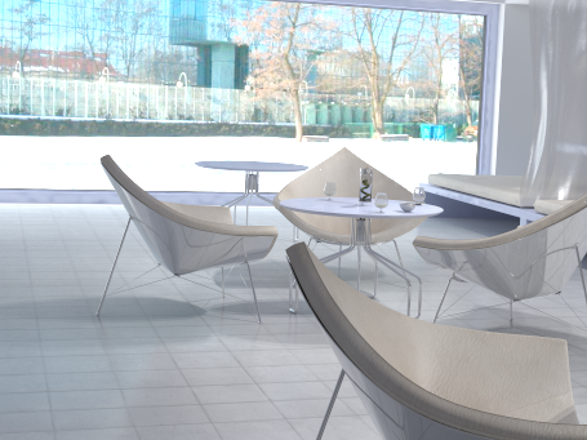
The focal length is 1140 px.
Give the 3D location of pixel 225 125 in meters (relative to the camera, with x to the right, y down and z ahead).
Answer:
(-0.71, -0.99, 12.19)

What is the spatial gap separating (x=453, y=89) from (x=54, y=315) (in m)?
8.09

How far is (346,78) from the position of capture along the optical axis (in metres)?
12.4

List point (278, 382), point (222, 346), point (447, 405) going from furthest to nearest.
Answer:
1. point (222, 346)
2. point (278, 382)
3. point (447, 405)

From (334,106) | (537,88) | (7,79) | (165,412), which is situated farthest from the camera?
(334,106)

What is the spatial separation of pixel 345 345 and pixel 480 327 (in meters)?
3.19

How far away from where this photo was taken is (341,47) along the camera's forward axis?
1239 centimetres

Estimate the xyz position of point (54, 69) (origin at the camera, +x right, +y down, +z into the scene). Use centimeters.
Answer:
(-237, -151, 1171)

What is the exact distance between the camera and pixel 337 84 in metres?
12.4

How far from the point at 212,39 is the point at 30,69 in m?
1.84

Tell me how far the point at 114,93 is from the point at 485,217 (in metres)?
4.07

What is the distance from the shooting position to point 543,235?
484 centimetres

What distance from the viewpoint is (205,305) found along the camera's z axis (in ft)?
19.1

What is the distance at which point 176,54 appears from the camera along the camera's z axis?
11976 millimetres

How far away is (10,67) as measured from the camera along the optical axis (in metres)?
11.6

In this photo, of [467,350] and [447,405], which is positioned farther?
[467,350]

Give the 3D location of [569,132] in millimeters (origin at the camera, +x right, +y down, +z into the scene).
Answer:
(2000, -637, 8165)

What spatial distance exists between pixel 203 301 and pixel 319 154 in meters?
6.69

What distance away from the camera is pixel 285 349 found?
16.1 ft

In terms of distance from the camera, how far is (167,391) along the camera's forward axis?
13.7ft

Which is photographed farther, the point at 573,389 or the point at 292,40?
the point at 292,40

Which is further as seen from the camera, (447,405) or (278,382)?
(278,382)

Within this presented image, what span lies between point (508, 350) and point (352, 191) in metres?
3.95
